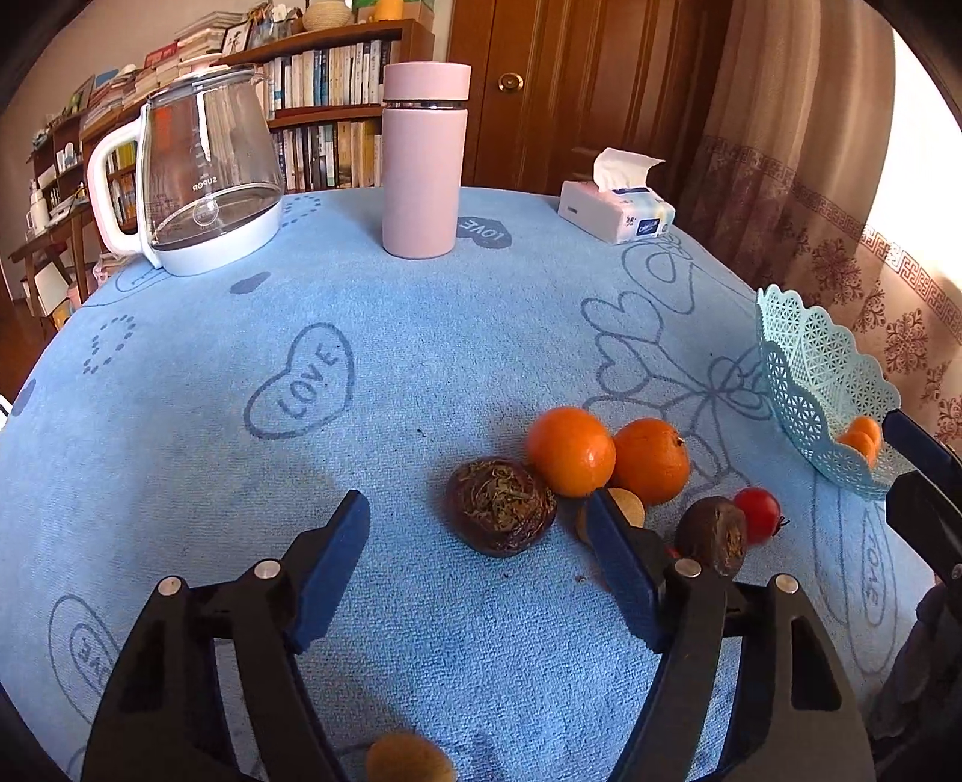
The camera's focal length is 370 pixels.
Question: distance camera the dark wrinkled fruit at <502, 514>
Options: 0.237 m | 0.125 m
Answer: 0.125 m

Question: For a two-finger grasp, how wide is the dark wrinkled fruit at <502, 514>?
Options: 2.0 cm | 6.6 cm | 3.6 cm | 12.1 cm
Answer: 3.6 cm

